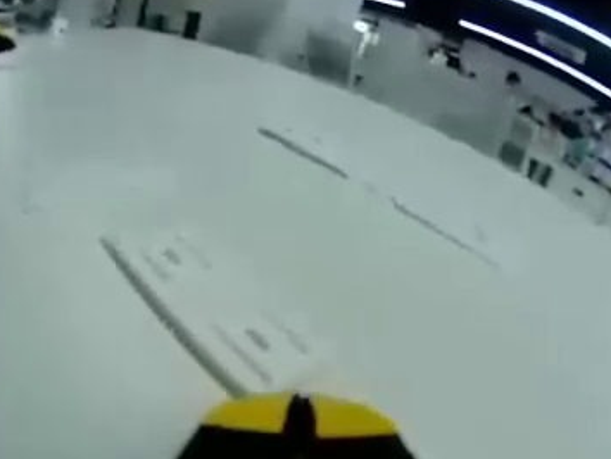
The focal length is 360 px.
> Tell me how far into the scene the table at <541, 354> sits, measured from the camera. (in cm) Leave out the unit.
17.5
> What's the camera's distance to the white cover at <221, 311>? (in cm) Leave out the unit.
14.8
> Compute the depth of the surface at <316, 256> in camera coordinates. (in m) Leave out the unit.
0.205
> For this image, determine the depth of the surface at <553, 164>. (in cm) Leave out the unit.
167.1
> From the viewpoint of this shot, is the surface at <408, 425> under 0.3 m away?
Yes
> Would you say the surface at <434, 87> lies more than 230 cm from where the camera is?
No
